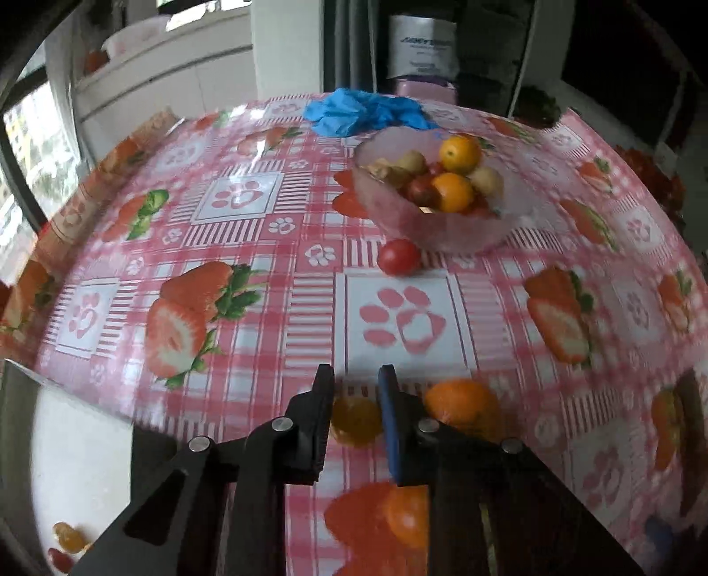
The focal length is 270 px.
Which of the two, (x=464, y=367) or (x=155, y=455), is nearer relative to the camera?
(x=155, y=455)

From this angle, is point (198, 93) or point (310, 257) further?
point (198, 93)

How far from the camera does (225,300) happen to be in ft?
0.504

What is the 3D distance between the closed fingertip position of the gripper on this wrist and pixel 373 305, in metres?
0.043

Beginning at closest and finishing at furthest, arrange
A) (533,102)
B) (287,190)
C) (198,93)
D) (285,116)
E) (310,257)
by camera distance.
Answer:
(310,257)
(287,190)
(285,116)
(198,93)
(533,102)

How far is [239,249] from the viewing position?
17.6 cm

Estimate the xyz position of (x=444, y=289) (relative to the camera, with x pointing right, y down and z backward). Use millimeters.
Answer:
(54, -9, -163)

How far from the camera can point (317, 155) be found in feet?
0.814

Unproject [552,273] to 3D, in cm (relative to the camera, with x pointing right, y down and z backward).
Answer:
(15.4, -2.3, -17.5)

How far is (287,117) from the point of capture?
0.318m

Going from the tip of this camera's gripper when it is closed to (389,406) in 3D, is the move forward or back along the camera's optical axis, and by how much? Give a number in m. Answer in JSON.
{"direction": "back", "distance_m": 0.043}

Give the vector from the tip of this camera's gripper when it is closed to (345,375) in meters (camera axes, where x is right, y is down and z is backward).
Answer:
(-0.006, 0.001, -0.002)

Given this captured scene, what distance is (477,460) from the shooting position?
0.060m

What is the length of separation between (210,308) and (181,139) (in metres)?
0.350

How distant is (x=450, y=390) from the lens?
0.320 feet

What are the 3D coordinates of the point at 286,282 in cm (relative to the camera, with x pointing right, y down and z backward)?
(-4.3, -1.3, -16.2)

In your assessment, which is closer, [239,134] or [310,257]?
[310,257]

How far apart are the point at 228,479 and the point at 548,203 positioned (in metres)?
0.341

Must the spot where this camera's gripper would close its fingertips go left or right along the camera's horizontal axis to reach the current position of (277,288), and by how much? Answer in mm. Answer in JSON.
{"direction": "left", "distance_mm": 47}

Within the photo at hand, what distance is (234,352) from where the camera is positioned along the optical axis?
0.136m

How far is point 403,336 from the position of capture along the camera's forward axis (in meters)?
0.145

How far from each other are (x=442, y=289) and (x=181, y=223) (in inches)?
8.41

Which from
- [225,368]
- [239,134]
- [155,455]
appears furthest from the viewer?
[239,134]

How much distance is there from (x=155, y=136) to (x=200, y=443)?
1.610ft

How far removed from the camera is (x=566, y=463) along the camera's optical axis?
0.333 ft

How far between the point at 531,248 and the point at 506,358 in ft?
0.352

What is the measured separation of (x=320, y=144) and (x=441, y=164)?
14.7 cm
